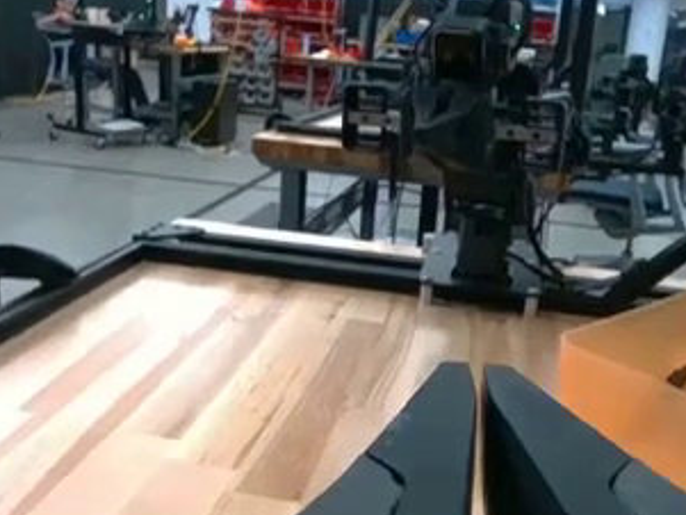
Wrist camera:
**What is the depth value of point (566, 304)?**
~713mm.

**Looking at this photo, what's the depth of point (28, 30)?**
~5227mm.

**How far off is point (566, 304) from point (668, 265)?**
~108mm.

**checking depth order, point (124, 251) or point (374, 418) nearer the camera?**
Point (374, 418).

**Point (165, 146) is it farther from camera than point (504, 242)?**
Yes.

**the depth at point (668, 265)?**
~700mm.

